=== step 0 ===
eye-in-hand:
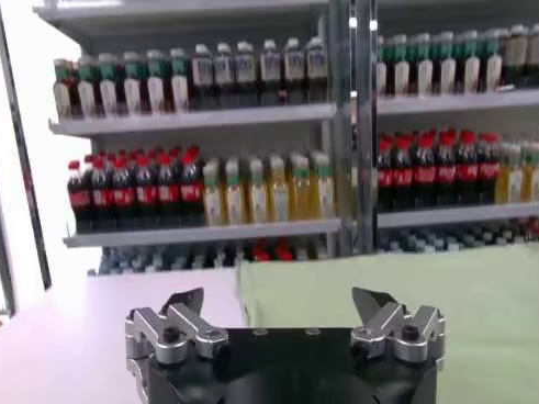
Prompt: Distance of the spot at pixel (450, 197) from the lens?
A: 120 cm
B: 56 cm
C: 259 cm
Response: A

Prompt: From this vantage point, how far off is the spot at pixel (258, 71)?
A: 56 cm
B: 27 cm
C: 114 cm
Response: C

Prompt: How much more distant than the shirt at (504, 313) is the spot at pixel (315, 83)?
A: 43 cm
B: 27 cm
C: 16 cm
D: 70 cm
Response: D

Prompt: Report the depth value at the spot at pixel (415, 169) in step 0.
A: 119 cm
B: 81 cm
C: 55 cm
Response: A

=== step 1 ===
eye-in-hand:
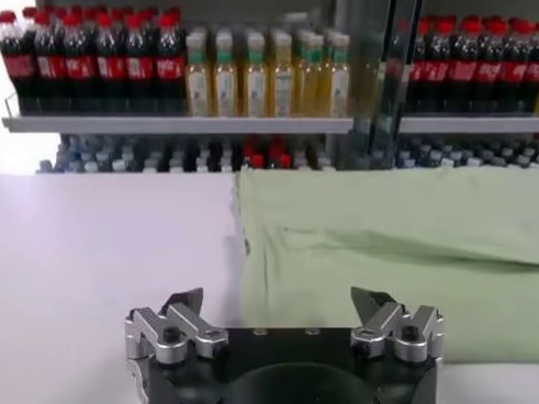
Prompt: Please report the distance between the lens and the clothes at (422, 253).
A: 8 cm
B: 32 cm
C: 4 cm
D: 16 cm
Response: B

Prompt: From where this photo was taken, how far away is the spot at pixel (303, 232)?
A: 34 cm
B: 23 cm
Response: A

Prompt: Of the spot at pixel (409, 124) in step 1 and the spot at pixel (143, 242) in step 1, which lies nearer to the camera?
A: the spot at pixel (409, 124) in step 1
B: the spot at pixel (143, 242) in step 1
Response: B

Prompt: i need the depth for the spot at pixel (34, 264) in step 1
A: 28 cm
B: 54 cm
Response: A

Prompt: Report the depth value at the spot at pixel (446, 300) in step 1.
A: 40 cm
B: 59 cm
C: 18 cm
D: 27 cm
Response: D

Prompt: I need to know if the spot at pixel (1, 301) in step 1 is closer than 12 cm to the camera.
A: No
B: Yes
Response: A

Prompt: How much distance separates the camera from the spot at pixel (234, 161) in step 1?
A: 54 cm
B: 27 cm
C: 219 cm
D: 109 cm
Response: D

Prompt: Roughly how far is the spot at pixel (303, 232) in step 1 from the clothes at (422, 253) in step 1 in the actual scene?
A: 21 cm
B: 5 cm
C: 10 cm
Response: C

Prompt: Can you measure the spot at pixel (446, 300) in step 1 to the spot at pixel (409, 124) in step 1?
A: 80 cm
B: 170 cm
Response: A

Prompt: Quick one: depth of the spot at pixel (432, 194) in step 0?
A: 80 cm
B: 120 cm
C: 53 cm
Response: B

